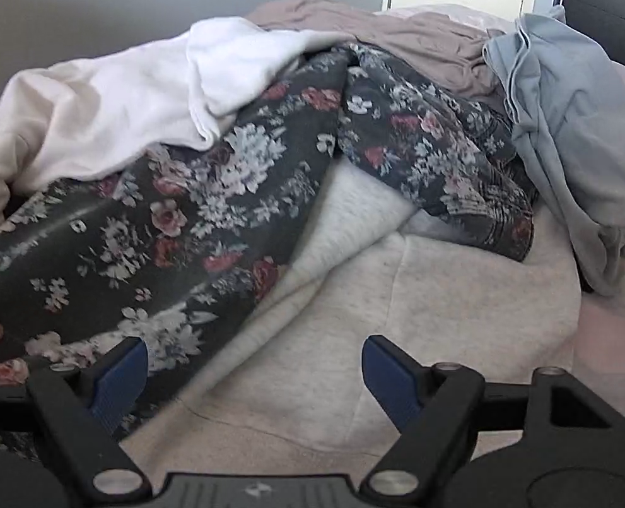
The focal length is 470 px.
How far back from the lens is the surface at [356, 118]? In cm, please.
Around 31.5 cm.
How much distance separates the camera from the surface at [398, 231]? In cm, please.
Around 29.6 cm.
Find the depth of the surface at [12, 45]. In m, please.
Around 1.075 m.
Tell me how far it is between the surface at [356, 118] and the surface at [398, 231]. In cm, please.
Around 8.4 cm.
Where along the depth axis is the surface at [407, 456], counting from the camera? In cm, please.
Around 7.0 cm.
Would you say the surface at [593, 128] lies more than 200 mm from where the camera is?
Yes.
